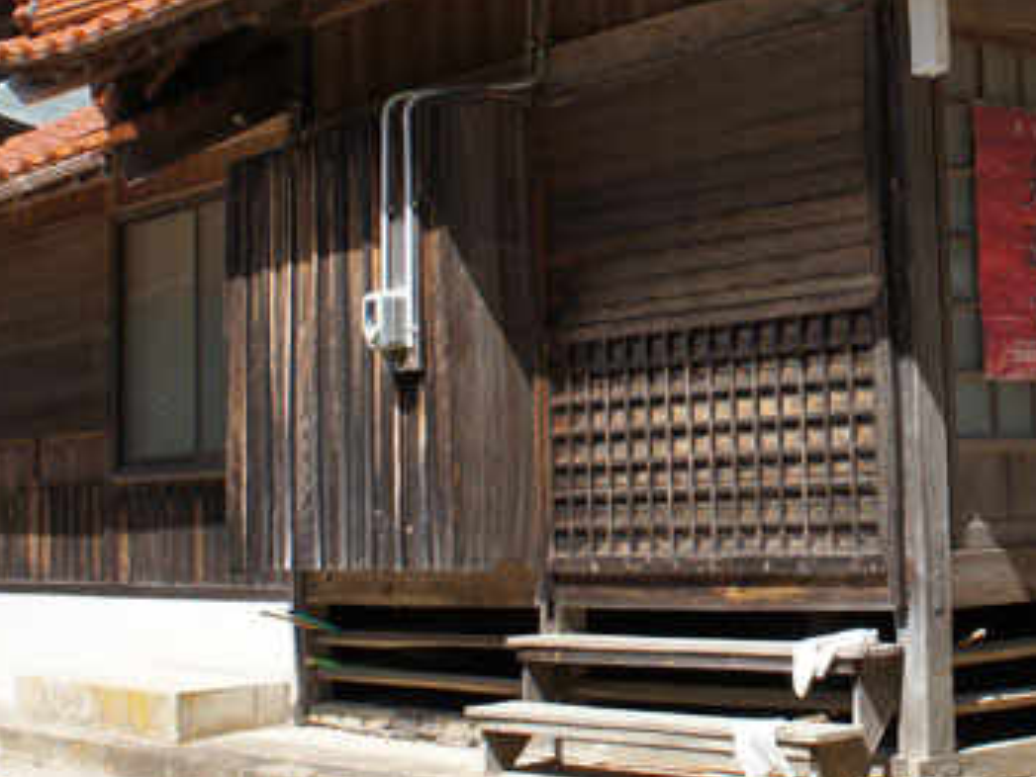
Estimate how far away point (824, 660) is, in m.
6.824
